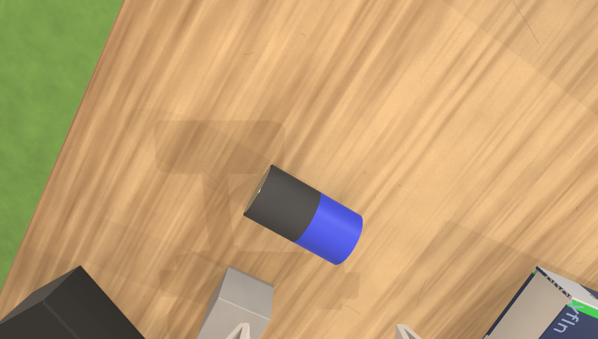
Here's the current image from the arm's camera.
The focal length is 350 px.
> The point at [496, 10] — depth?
18.7 cm
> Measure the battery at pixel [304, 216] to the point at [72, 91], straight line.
102.0 cm
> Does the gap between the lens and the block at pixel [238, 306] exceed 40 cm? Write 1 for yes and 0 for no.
0
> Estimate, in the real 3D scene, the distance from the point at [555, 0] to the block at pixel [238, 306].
24.0 cm
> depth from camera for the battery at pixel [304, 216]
18.8 cm
